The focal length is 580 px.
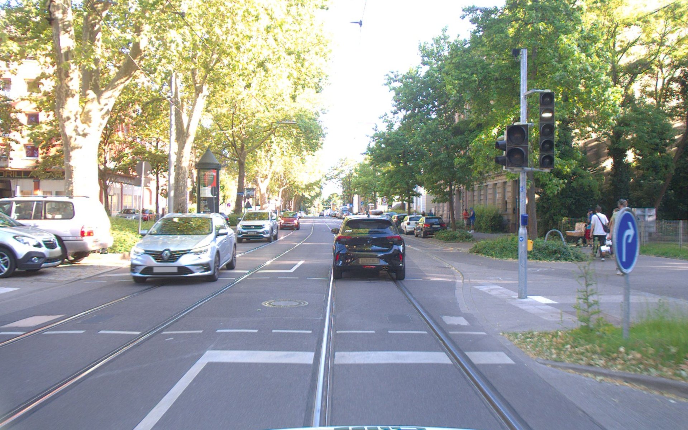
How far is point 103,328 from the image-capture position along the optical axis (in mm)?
7478

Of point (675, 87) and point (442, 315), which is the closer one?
point (442, 315)

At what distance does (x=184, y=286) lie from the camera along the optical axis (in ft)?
38.9

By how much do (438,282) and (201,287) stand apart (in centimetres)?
508

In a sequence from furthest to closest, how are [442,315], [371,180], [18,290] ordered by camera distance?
[371,180] → [18,290] → [442,315]

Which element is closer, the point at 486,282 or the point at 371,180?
the point at 486,282

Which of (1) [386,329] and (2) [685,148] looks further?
(2) [685,148]

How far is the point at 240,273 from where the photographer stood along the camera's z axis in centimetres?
1429

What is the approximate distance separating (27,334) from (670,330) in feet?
24.2

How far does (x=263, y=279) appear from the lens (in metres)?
12.8

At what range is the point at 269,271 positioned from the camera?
14.4 m

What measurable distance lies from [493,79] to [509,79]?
71 centimetres

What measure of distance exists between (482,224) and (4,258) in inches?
1345

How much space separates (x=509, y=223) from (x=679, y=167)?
11426 mm

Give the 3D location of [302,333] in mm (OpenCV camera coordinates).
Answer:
(-585, 1452, 7247)

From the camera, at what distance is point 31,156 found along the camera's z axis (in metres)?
52.7

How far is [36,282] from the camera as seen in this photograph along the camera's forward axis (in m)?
12.5

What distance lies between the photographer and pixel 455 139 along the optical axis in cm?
3232

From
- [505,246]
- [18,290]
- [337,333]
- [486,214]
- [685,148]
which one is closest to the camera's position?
[337,333]

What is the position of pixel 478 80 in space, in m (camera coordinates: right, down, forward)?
(4.86, -4.72, 21.76)

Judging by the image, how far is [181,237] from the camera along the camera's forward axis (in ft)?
42.0

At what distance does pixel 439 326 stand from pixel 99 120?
16389 mm

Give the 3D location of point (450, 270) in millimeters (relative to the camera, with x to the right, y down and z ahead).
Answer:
(2717, 1520, 15595)
